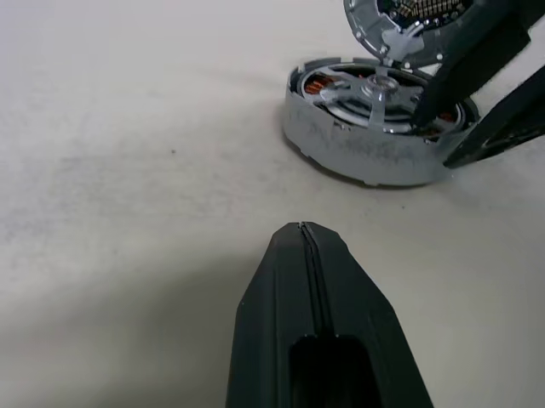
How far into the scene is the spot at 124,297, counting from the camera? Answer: Roughly 0.102 metres from the viewpoint.
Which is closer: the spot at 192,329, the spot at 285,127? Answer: The closer one is the spot at 192,329.
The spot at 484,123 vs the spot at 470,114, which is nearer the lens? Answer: It looks like the spot at 484,123 is nearer.
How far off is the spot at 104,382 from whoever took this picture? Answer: Depth: 0.084 metres.
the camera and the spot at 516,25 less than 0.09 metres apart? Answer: No.
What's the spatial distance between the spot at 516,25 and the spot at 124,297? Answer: My estimate is 0.166 metres.
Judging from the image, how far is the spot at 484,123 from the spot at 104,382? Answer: Just about 0.149 metres.
